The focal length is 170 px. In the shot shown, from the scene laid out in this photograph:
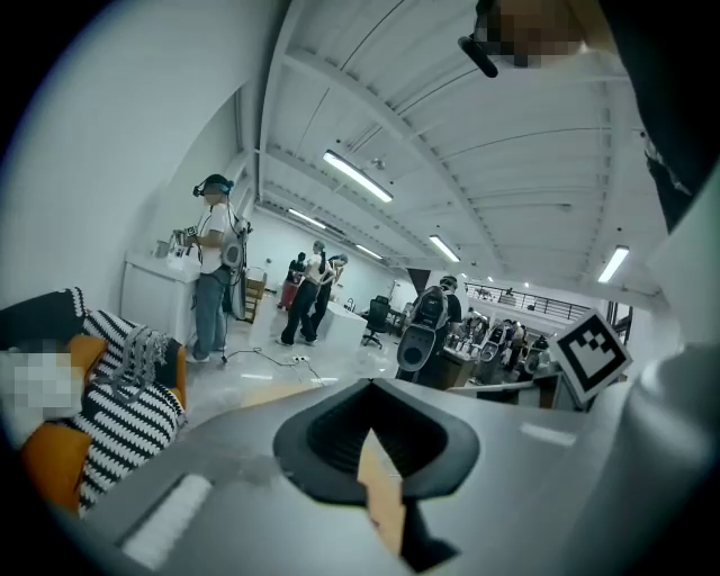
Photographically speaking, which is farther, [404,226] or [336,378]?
[404,226]

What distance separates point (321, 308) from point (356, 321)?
68.2cm

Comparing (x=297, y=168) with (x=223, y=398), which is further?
(x=297, y=168)

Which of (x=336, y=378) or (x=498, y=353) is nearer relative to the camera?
(x=336, y=378)

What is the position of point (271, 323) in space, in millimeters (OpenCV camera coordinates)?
(-1576, 479, 2596)

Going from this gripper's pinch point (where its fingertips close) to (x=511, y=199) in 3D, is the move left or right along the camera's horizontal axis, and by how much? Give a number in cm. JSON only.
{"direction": "right", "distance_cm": 182.9}

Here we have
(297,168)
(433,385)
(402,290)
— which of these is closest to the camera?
(433,385)

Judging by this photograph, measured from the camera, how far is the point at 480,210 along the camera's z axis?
6.853 ft

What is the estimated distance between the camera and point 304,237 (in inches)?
177.45

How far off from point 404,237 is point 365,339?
8.022ft

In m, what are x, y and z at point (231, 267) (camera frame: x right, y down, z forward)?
(-0.982, -0.201, 1.037)

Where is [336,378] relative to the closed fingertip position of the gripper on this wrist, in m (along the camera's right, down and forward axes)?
(-0.336, 0.886, 1.663)

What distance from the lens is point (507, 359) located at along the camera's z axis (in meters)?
3.47

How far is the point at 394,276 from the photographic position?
476.6 centimetres

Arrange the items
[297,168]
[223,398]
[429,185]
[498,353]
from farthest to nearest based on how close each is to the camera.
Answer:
1. [498,353]
2. [297,168]
3. [429,185]
4. [223,398]

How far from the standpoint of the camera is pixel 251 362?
1.42m

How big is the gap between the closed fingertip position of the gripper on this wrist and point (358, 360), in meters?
2.55

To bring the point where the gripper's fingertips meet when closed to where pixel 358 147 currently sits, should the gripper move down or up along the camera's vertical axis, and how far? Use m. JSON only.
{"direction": "up", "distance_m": 1.958}

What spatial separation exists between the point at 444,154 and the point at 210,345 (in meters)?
2.97

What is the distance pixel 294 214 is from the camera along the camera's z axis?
4.22 m

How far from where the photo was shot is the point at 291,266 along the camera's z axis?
3.46 m

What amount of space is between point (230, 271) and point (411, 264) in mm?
4190

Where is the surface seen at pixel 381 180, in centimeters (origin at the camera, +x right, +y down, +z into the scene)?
(24.3, -178.3, 234.7)

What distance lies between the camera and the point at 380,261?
4655 mm

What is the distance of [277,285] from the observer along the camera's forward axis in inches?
175.16

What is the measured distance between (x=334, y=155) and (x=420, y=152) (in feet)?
3.27

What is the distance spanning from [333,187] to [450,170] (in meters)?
1.98
